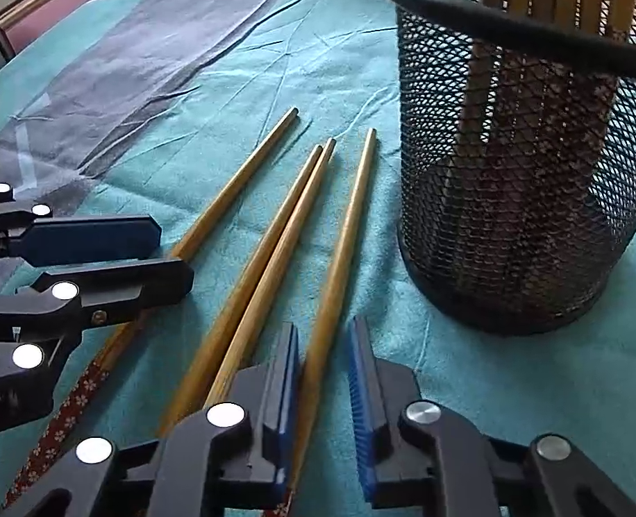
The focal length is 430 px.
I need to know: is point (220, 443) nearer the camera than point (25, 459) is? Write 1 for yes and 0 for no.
1
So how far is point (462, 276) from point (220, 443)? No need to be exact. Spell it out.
seventy-nine millimetres
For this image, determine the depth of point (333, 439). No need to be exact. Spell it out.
one hundred fourteen millimetres
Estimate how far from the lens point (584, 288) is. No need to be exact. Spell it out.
one hundred seven millimetres
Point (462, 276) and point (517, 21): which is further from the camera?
point (462, 276)
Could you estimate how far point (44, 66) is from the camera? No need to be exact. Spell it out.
three hundred thirteen millimetres
